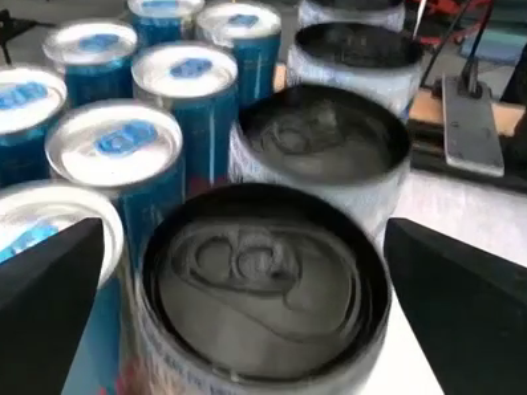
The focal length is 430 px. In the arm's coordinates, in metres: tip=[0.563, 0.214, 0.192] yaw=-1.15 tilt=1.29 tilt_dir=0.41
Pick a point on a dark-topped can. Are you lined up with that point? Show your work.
Dark-topped can: at (256, 265)
Going straight down, the gripper lands at: (240, 235)
Offset right in the image ≈ 0.002 m
Offset up in the image ≈ -0.015 m
Image right, in the arm's axes = (cos(yaw), sin(yaw)) = (cos(-1.15), sin(-1.15)) = (0.408, -0.913)
Image up, in the arm's axes = (-sin(yaw), cos(yaw)) = (0.913, 0.408)
Move = offset right × image right + offset up × image up = 0.002 × (0.408, -0.913) + (-0.015) × (0.913, 0.408) = (-0.013, -0.008) m
Target = tip + move = (0.563, 0.214) + (-0.013, -0.008) = (0.550, 0.206) m
Distance to move = √((-0.013)² + (-0.008)²) = 0.015 m
Lined up (within 0.02 m)? 0.015 < 0.02, so yes
